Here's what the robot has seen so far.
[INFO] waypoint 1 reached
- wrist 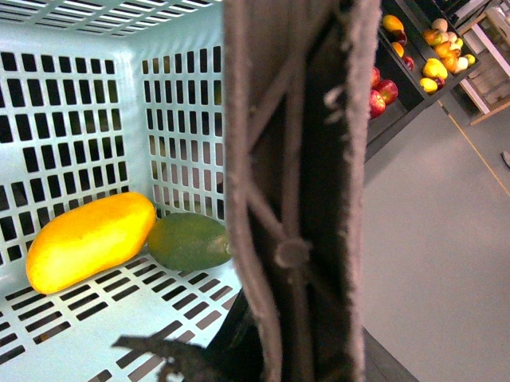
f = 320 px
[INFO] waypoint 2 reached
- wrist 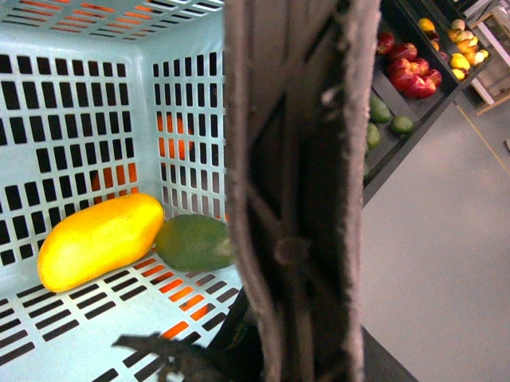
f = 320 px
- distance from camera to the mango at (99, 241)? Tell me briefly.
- Around 26.7 cm.
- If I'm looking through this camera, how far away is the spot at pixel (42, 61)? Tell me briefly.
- Roughly 25.1 cm from the viewpoint.
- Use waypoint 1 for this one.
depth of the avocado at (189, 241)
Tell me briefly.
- Approximately 28.7 cm.
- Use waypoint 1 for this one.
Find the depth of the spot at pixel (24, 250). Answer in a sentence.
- It's about 27.0 cm away.
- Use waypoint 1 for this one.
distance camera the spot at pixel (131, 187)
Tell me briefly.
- Estimated at 33.4 cm.
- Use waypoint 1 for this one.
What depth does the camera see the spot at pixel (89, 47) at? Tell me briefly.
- Looks like 27.9 cm.
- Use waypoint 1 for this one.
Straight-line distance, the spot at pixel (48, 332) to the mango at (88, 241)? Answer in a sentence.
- I'd say 7.2 cm.
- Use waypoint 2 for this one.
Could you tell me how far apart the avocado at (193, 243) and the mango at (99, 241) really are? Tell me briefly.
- ~7.8 cm
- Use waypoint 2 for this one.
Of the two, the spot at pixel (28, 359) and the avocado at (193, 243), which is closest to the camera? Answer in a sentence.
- That's the spot at pixel (28, 359).
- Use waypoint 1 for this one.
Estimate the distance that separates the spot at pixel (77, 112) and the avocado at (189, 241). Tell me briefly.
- About 15.4 cm apart.
